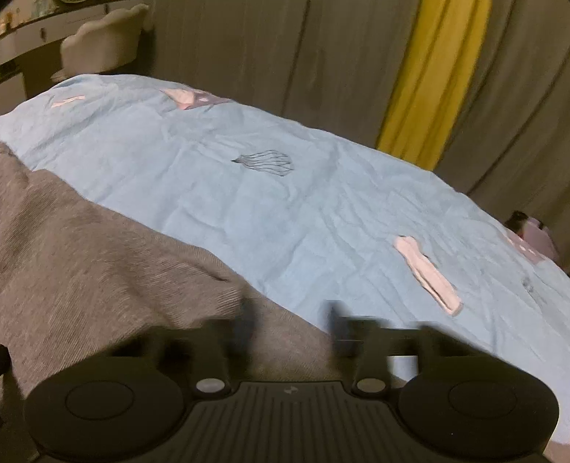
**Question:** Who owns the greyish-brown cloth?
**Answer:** The photo can't tell me that.

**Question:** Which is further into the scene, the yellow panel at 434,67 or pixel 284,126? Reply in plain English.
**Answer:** My answer is the yellow panel at 434,67.

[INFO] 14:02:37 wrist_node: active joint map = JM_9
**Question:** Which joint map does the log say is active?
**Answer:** JM_9

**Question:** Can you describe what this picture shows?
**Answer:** A black gripper is held over a greyish-brown cloth lying on a light blue printed sheet, with a grey backdrop that has a yellow strip behind it.

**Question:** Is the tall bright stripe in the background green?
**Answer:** No, it's yellow.

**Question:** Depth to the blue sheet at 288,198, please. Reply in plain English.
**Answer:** The camera is 0.241 metres from the blue sheet at 288,198.

